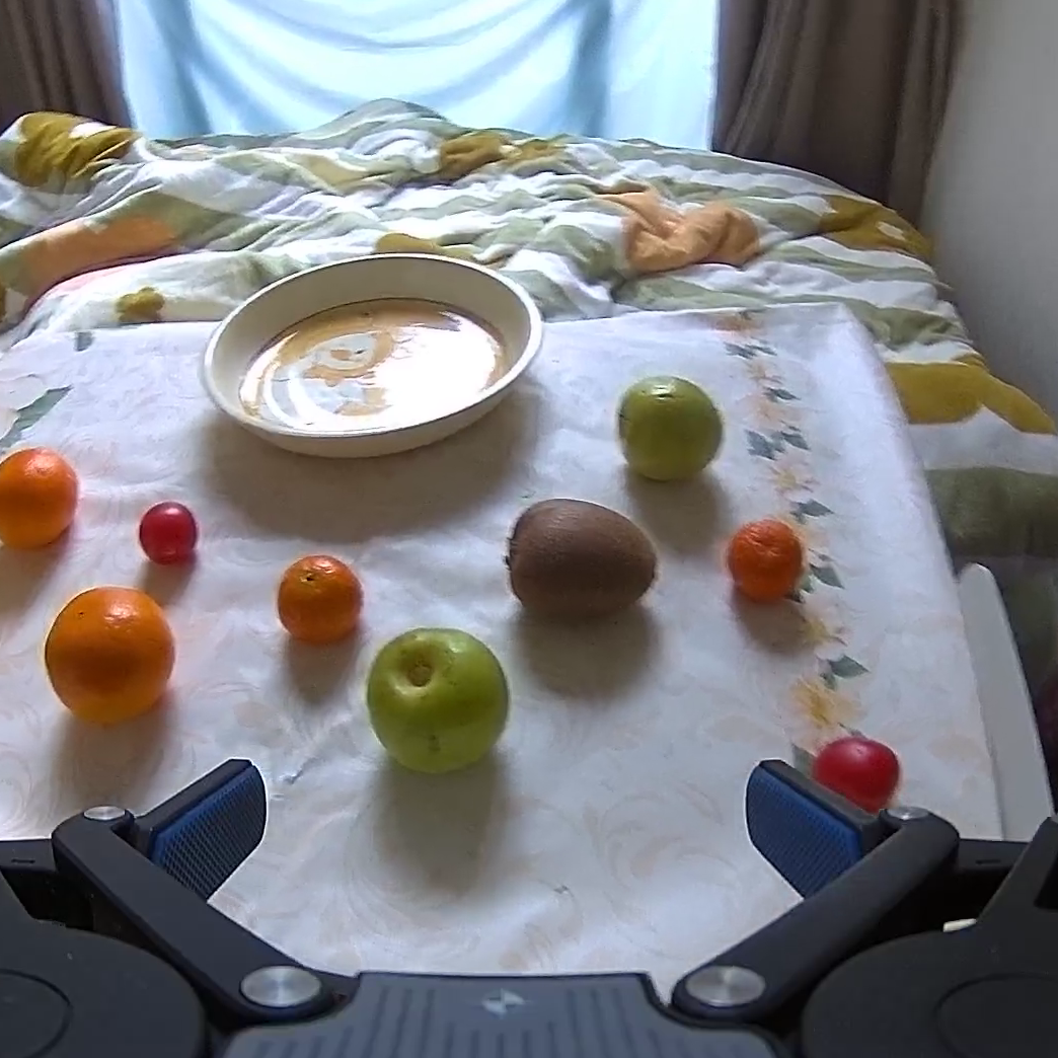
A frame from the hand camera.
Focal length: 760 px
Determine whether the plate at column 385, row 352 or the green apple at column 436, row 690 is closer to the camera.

The green apple

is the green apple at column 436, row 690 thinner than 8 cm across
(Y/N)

Y

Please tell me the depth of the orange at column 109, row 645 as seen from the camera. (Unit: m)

Roughly 0.27 m

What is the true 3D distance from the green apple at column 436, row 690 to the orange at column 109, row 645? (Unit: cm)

Roughly 13 cm

